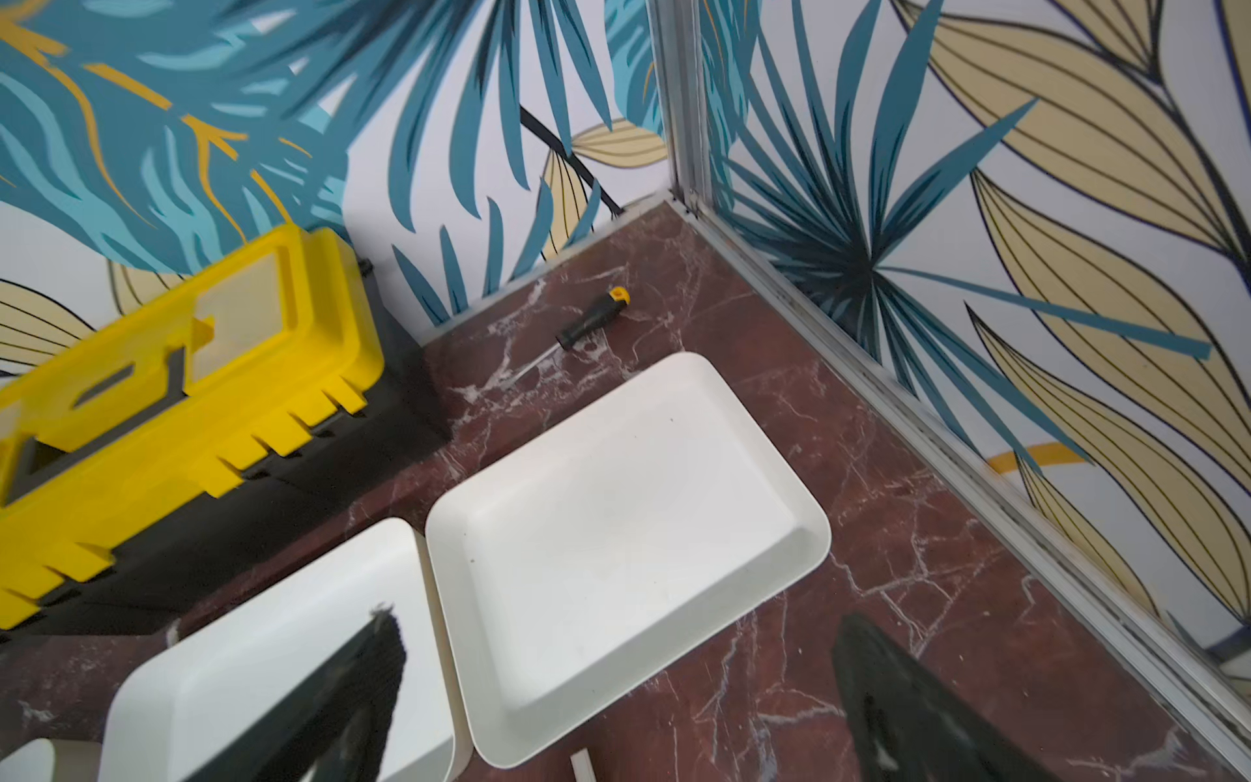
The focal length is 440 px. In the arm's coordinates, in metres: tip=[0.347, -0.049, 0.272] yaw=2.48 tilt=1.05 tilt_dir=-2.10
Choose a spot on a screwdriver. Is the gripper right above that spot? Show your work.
Screwdriver: at (593, 318)
Where the gripper would land: (700, 672)
Offset right in the picture ≈ -0.080 m
Offset up in the picture ≈ 0.294 m
Picture right, in the arm's axes = (cos(yaw), sin(yaw)) = (cos(2.48), sin(2.48)) = (-0.789, 0.614)
Picture up, in the arm's axes = (-sin(yaw), cos(yaw)) = (-0.614, -0.789)
Move = offset right × picture right + offset up × picture up = -0.080 × (-0.789, 0.614) + 0.294 × (-0.614, -0.789) = (-0.117, -0.281) m
New position = tip + move = (0.347, -0.049) + (-0.117, -0.281) = (0.230, -0.330) m
Distance to move = √((-0.117)² + (-0.281)²) = 0.304 m
Lined up (within 0.02 m)? 0.304 ≥ 0.02, so no
